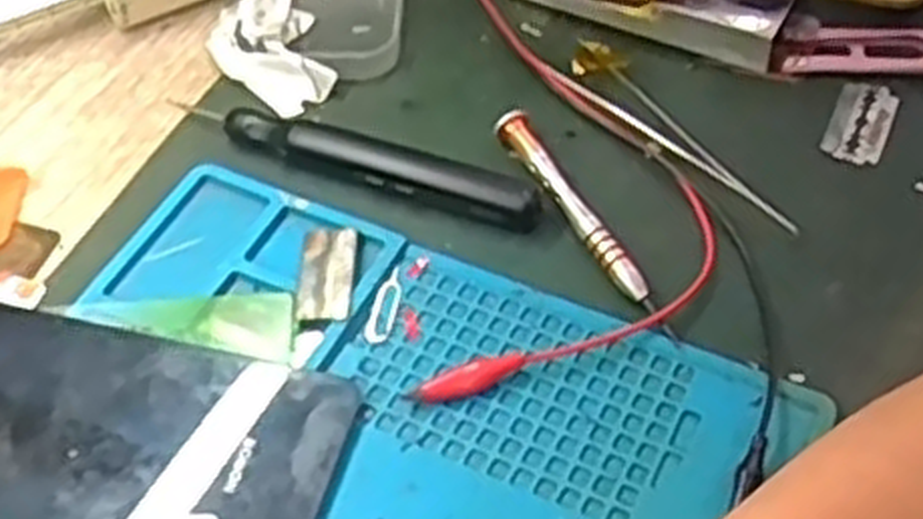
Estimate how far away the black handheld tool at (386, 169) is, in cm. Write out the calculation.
Edges: (190, 109), (541, 213)
Real span across the line of sight ≈ 13.8 cm
Apparent span = √((541 − 190)² + (213 − 109)²) = 366 px
Focal length ≈ 1200 px
Depth = focal length × real span ÷ apparent span = 1200 × 13.8 ÷ 366 = 45.2 cm
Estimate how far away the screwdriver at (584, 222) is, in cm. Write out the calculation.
Edges: (502, 114), (649, 312)
Real span across the line of sight ≈ 9.0 cm
Apparent span = √((649 − 502)² + (312 − 114)²) = 247 px
Depth = focal length × real span ÷ apparent span = 1200 × 9.0 ÷ 247 = 43.7 cm
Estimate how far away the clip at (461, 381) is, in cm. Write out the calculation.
Edges: (412, 398), (528, 354)
Real span across the line of sight ≈ 4.0 cm
Apparent span = √((528 − 412)² + (398 − 354)²) = 124 px
Depth = focal length × real span ÷ apparent span = 1200 × 4.0 ÷ 124 = 38.7 cm
